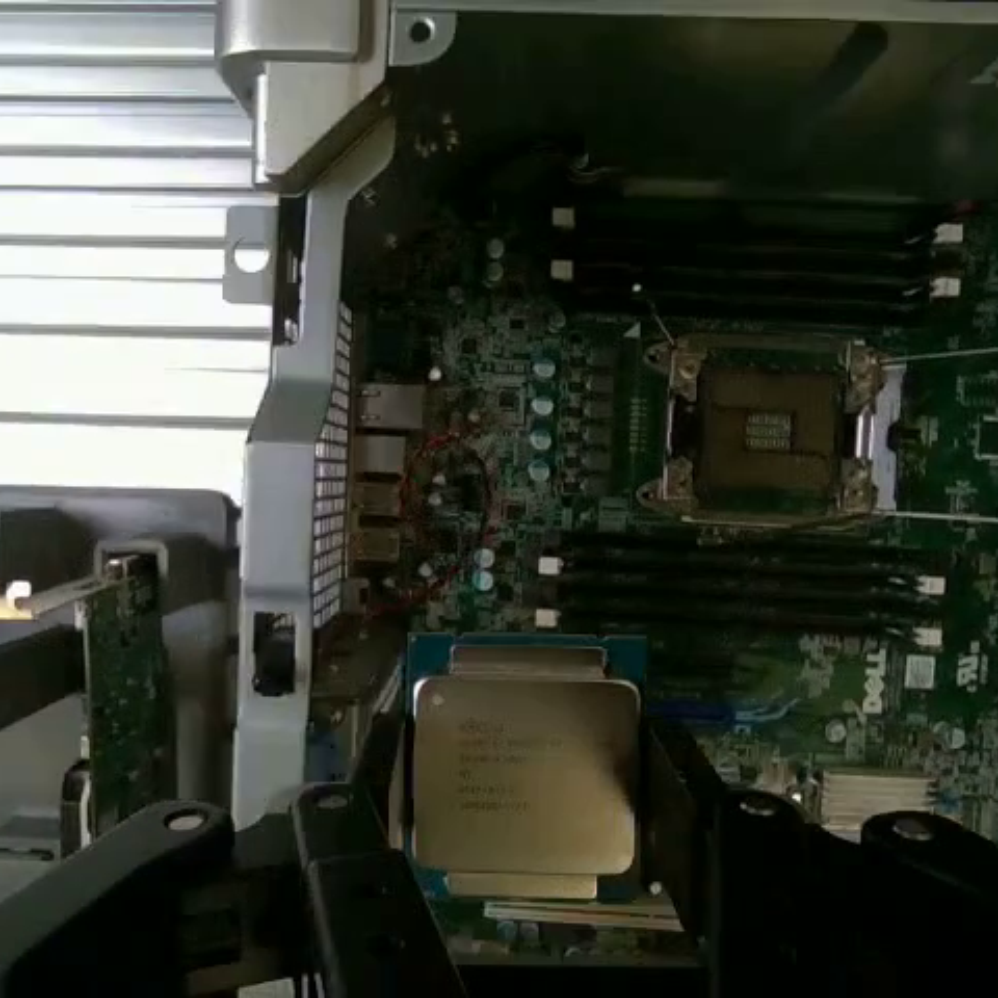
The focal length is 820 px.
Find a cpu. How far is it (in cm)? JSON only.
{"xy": [529, 774], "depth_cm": 13.4}
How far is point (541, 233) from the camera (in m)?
0.336
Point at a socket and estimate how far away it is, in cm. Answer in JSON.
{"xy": [766, 429], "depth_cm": 33.0}
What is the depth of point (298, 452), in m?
0.188
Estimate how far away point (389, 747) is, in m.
0.128
